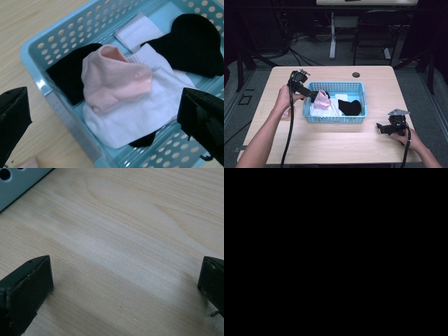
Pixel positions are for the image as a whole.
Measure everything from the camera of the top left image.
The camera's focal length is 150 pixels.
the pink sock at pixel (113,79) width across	0.078 metres.
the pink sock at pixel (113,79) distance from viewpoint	0.186 metres.
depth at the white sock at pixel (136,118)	0.218 metres.
